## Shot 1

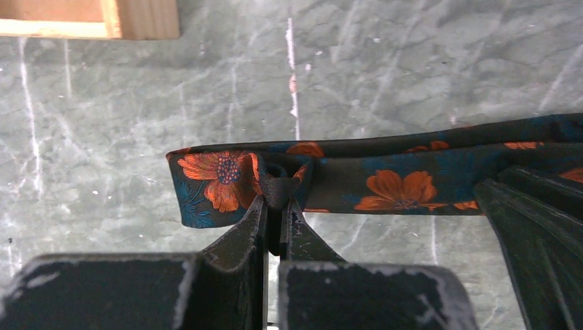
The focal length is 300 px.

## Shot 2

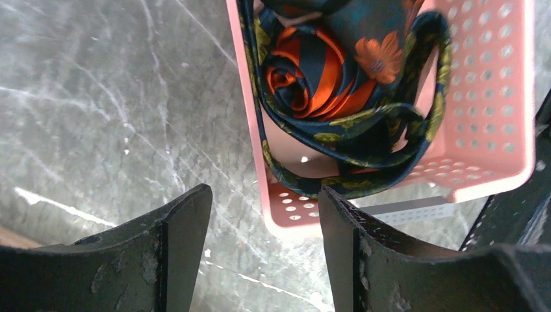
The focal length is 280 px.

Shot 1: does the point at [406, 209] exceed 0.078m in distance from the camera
Yes
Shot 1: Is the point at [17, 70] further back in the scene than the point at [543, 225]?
Yes
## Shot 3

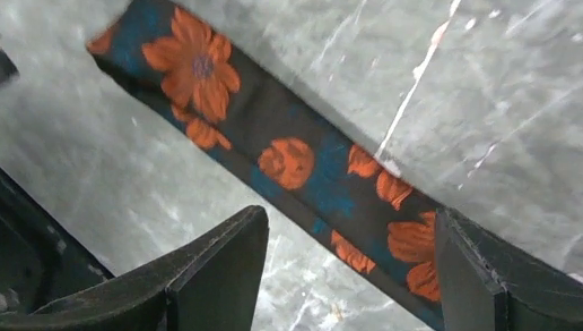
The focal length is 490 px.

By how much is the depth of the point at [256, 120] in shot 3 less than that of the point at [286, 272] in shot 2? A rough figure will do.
0.09m
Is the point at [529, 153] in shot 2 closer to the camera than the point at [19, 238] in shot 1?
Yes
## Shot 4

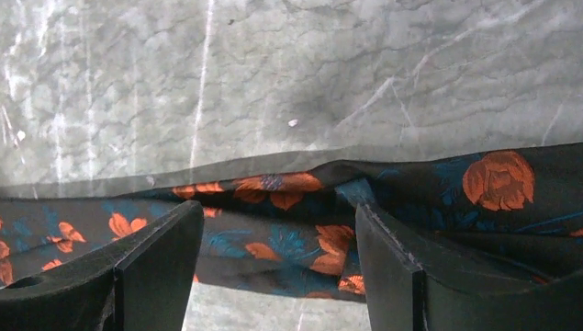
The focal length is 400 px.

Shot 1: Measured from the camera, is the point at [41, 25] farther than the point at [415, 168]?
No
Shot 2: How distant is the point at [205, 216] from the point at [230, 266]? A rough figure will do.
0.17m
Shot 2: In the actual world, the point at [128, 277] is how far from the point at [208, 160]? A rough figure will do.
0.20m
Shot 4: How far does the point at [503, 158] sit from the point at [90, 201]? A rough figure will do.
0.22m
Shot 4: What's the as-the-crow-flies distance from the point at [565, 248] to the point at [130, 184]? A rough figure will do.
0.21m
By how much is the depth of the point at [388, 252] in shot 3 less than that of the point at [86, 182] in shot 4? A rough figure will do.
0.07m
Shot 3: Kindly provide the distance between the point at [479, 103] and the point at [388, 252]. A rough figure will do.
0.06m
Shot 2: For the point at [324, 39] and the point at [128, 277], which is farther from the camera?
The point at [324, 39]
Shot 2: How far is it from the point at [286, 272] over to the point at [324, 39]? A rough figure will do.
0.22m
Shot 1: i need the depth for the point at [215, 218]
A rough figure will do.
0.19m
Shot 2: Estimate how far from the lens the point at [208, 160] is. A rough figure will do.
0.26m
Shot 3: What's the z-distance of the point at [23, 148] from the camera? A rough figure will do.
0.32m
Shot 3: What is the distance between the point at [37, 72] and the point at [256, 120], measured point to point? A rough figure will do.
0.17m
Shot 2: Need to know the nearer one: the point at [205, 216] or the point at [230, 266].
The point at [205, 216]
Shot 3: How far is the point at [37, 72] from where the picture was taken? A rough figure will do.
0.30m
